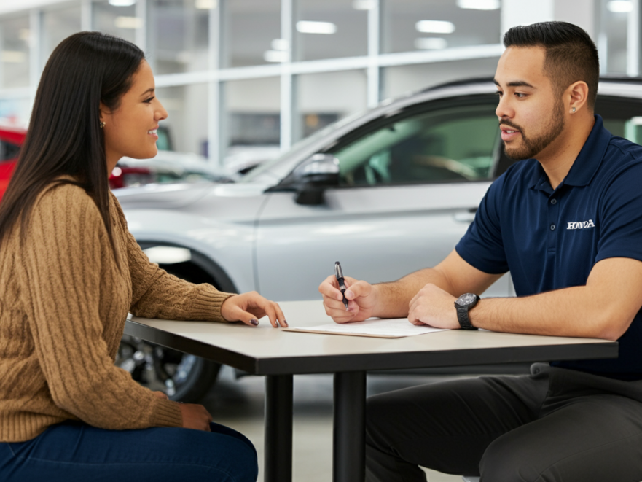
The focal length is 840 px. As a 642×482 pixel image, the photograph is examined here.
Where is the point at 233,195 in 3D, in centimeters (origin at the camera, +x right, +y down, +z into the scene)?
(-42, -22, 404)

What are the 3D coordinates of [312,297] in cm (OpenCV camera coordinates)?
(-4, 26, 388)

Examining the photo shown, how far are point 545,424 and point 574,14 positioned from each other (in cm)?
504

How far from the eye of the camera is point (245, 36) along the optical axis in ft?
34.7

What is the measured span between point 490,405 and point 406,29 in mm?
7283

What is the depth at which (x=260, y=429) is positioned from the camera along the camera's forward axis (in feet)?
12.6

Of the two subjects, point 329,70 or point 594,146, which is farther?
point 329,70

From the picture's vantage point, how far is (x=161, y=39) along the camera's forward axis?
11.6 m

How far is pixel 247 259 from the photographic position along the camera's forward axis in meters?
3.94

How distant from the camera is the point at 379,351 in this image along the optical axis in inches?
58.7

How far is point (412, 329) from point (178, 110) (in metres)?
10.1

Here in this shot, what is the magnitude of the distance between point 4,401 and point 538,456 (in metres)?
1.04

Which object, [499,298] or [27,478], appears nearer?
[27,478]

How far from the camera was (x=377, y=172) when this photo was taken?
13.3ft

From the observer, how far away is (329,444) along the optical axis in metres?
3.67

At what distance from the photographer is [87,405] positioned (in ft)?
5.04

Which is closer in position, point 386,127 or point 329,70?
point 386,127

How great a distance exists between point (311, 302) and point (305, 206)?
59.2 inches

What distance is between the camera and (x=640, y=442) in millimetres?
1749

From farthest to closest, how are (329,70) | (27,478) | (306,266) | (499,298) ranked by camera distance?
(329,70) > (306,266) > (499,298) > (27,478)

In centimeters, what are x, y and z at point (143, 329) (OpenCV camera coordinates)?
(-41, 20, 194)

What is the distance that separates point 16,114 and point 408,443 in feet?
43.2

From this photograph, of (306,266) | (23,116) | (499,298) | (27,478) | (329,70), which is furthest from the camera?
(23,116)
